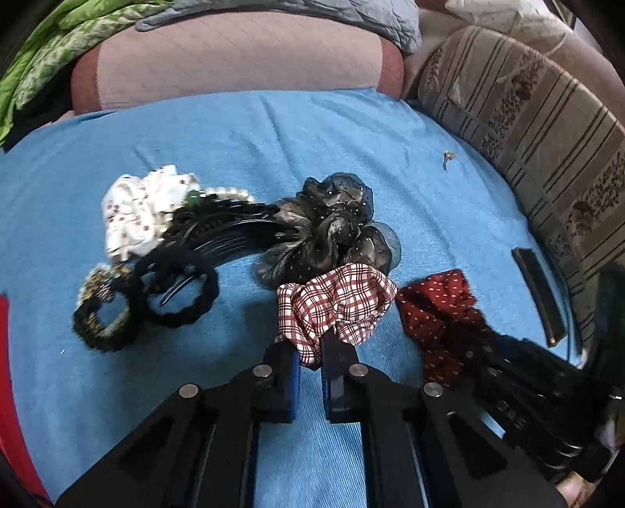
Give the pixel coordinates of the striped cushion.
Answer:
[547, 129]

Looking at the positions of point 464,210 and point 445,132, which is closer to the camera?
point 464,210

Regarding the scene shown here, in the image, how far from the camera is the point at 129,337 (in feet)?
0.373

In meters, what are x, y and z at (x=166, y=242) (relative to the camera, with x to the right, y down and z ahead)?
(-0.088, -0.012, 0.127)

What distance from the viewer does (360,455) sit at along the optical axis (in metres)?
0.111

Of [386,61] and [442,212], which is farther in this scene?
[386,61]

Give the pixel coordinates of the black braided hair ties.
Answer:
(176, 289)

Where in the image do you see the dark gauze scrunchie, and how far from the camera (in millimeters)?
[332,231], 140 millimeters

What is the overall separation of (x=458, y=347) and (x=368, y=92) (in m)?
0.555

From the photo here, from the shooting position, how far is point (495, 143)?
1.138 ft

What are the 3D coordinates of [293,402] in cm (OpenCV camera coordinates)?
(-0.6, 4.6, 6.8)

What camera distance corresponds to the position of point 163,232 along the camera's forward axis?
131mm

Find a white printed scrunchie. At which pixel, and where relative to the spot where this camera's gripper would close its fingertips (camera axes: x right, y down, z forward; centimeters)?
[137,211], offset (-11.8, -6.9, -0.1)

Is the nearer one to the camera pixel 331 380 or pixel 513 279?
pixel 331 380

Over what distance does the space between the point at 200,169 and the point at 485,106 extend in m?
0.558

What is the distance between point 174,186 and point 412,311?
0.634 feet

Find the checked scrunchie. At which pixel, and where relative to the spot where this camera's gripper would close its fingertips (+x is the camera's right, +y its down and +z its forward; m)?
(336, 305), offset (0.013, -0.013, -0.015)

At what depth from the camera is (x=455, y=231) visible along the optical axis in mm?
243

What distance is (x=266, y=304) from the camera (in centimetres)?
15.7

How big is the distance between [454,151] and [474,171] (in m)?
0.058

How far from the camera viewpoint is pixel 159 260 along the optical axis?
11.6cm

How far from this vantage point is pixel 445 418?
49mm
